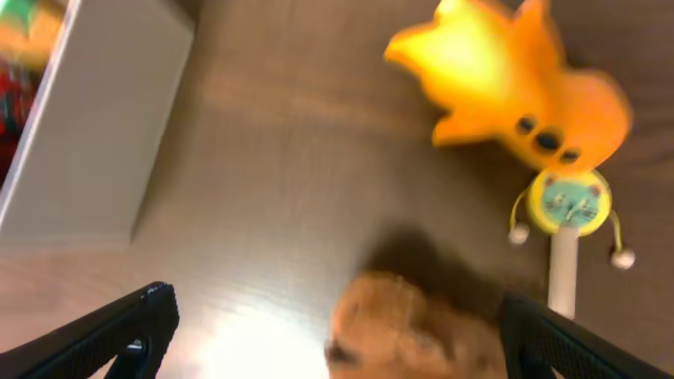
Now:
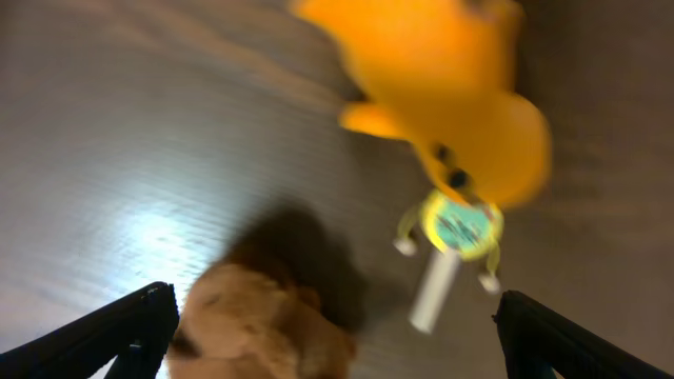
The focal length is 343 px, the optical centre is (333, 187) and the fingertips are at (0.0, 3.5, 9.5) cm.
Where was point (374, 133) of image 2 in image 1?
[461, 138]
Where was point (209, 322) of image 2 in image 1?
[357, 331]
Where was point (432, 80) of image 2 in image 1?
[499, 71]
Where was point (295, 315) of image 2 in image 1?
[431, 314]
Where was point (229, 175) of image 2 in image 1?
[346, 211]
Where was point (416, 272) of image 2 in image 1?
[539, 260]
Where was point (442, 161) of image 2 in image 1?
[531, 132]
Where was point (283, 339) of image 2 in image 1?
[426, 335]
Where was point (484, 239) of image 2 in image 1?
[596, 211]
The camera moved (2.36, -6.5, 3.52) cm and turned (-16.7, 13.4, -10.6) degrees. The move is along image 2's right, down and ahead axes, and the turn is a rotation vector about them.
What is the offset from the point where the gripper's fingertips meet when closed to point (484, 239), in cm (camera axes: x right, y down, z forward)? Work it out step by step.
In image 1: (596, 211)
Lens distortion: small
With the camera's turn undone = (596, 211) rotated by (16.7, -13.4, 10.6) degrees = (488, 149)
Parallax in y = 149 − 239 = -90 px
Pixels from centre = 149 − 187 = -38 px
Depth = (focal length × move down − pixels from centre × move ahead) ÷ parallax = (343 × (-6.5) − (-38) × 3.52) ÷ (-90) = (-2229.5 − (-133.76)) ÷ (-90) = -2095.74 ÷ (-90) = 23.3 cm
Right of the camera = (x − centre x) × depth ÷ focal length = (484 − 333) × 23.3 ÷ 343 = 10.3 cm
Down from the camera = (y − centre y) × depth ÷ focal length = (239 − 187) × 23.3 ÷ 343 = 3.5 cm
Offset = (right, down, depth) − fingertips = (10.3, 3.5, 23.3) − (0.0, 3.5, 9.5) = (10.3, 0.0, 13.8) cm
If I closed now, would that point be between the fingertips? no
